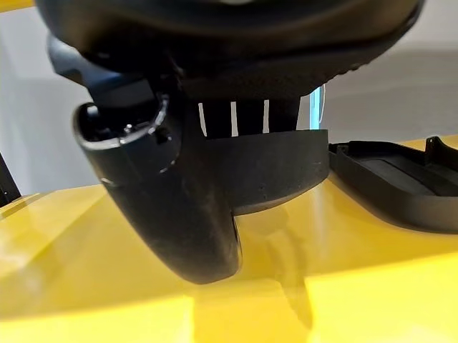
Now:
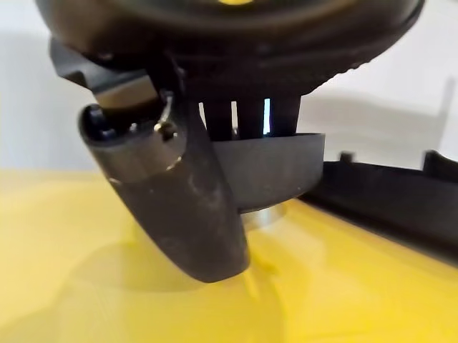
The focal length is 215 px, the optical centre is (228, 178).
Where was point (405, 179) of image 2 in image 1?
moved
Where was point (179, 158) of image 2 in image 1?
moved
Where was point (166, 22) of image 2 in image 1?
on the gripper
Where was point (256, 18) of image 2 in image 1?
on the gripper
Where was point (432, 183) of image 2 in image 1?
moved
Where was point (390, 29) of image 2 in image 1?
on the gripper
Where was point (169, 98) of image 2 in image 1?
on the gripper
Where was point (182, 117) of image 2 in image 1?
on the gripper
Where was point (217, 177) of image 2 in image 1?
on the gripper
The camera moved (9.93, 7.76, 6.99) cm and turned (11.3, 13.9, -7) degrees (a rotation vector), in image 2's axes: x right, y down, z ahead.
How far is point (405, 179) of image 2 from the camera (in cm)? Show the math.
In image 1: it moved, so can't triangulate
Depth by eye ≈ 13.4 cm
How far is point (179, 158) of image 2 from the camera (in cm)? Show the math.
In image 1: it moved, so can't triangulate
Depth by eye ≈ 5.6 cm
